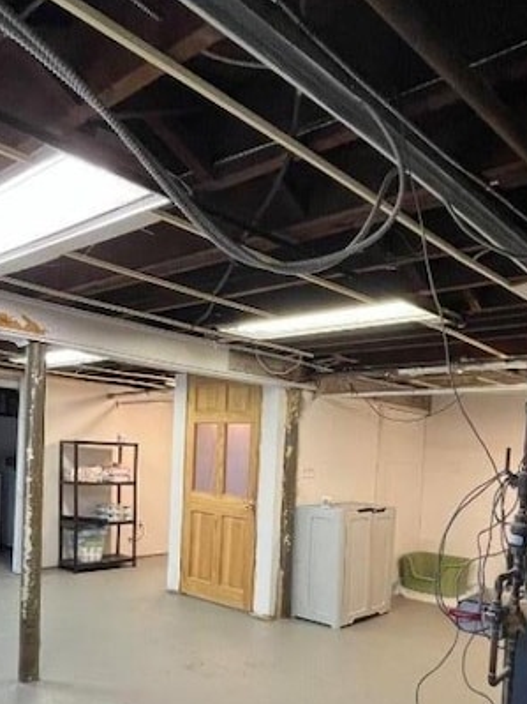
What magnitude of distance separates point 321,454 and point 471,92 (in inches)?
193

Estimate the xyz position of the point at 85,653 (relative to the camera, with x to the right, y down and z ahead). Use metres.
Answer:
(-1.28, 2.19, 4.19)

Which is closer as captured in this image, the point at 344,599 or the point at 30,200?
the point at 30,200

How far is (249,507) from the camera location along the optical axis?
19.0 feet

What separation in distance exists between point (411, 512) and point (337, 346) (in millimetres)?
3022

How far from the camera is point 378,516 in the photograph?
5.73 metres

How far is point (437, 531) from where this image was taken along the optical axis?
6.82m

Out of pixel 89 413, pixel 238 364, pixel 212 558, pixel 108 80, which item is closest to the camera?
pixel 108 80

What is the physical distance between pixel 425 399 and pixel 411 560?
1.82 meters

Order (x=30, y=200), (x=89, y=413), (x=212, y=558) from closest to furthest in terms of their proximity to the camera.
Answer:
(x=30, y=200), (x=212, y=558), (x=89, y=413)

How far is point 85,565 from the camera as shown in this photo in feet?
23.6

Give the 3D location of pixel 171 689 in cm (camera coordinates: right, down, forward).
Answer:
(-57, 211, 356)

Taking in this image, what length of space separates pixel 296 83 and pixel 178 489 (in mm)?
5523

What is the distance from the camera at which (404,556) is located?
6.66m

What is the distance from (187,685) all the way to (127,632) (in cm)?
128

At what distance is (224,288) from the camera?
350 centimetres

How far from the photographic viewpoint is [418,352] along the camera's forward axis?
16.2ft

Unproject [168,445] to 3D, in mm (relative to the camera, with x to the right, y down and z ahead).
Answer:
(-1310, 1407, 8765)

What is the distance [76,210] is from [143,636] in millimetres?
3608

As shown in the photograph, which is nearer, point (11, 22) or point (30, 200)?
point (11, 22)

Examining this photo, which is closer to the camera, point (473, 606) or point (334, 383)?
point (473, 606)

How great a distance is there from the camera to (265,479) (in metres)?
5.72

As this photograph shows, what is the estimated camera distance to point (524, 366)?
435cm
